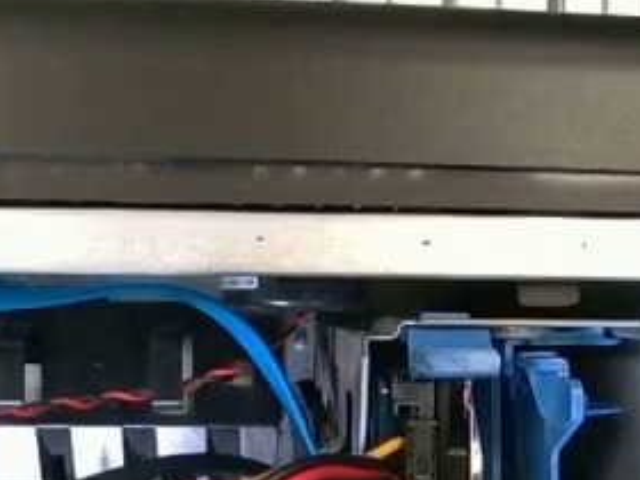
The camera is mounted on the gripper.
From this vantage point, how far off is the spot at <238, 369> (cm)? Its depth is about 21.4 cm.
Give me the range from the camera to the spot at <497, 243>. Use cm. Depth: 15.4 cm.
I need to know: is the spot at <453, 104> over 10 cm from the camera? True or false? true
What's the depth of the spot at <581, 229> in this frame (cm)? 15.6 cm from the camera.
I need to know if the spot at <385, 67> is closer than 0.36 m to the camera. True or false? true
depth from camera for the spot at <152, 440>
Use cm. I'd estimate 21.5 cm.
